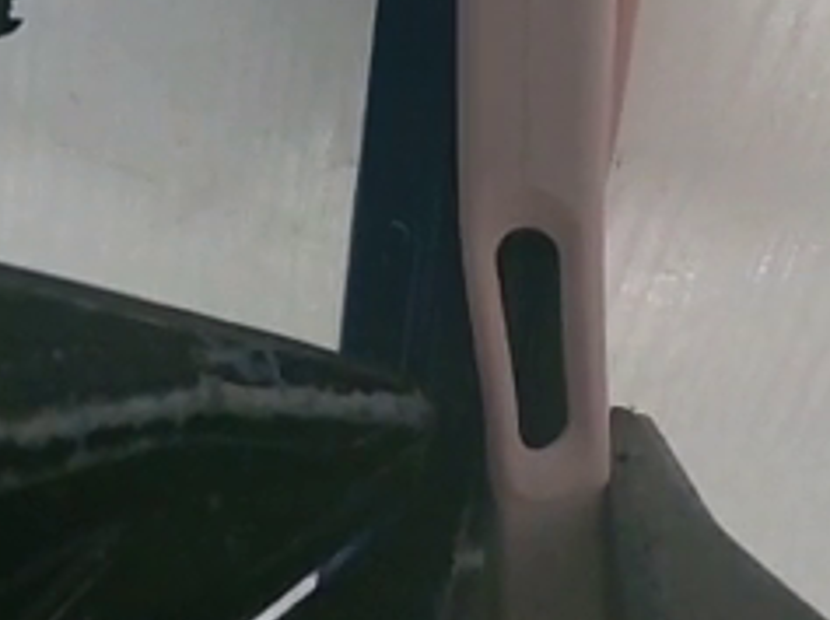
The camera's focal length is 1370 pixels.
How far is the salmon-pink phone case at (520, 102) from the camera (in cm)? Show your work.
Actual size ≈ 1.4 cm
Endpoints: (459, 103), (617, 102)
Apparent size = √((617 − 459)² + (103 − 102)²) = 158 px
Distance from the camera = focal length × actual size ÷ apparent size = 1370 × 1.4 ÷ 158 = 12.1 cm
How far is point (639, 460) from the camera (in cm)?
12.6
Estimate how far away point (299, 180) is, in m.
0.203
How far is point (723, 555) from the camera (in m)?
0.101
